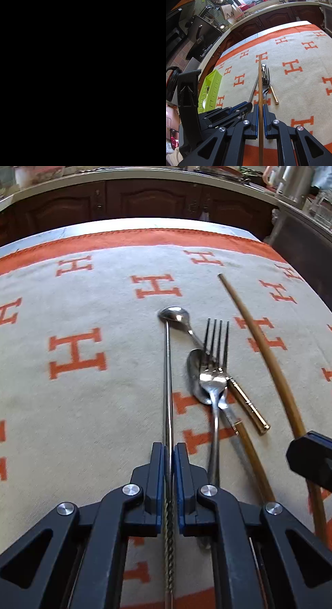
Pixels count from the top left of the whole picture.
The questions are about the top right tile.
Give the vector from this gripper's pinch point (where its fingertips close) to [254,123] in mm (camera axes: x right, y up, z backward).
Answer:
(-14, 1, 49)

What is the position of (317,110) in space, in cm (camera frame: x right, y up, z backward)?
(12.8, -5.1, -9.8)

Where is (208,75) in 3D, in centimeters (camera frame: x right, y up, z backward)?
(-22.2, 4.1, -39.0)

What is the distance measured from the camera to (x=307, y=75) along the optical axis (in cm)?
14.4

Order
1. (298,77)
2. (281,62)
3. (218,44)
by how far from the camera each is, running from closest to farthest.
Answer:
(298,77) → (281,62) → (218,44)

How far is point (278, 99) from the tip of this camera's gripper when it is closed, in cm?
5.9

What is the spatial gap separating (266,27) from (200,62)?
0.757 meters

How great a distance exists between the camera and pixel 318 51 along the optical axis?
5.78 inches

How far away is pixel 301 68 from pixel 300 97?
77mm

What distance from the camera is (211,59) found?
562mm

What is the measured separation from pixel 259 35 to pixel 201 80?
46.8 cm

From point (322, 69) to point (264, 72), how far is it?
15.8 centimetres

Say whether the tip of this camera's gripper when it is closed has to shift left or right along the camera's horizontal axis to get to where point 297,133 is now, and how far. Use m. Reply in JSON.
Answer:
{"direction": "right", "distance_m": 0.025}

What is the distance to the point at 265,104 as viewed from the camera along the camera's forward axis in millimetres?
115

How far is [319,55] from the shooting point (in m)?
0.139

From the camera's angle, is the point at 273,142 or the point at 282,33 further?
the point at 282,33

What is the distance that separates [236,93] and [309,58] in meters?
0.246

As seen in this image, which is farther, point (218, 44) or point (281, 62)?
point (218, 44)

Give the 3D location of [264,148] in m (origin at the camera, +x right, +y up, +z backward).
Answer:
(0.028, -0.137, -0.119)

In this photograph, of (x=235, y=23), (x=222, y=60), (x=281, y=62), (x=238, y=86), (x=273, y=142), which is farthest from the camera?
(x=235, y=23)

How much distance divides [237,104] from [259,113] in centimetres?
13.3

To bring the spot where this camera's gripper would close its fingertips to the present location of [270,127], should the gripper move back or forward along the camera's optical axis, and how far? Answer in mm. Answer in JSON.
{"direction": "back", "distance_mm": 55}

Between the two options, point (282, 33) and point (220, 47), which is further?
point (220, 47)

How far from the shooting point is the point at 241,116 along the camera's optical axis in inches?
4.88

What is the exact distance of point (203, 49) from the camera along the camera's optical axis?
2.283ft

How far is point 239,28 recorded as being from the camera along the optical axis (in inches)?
30.36

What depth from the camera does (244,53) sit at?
0.355 metres
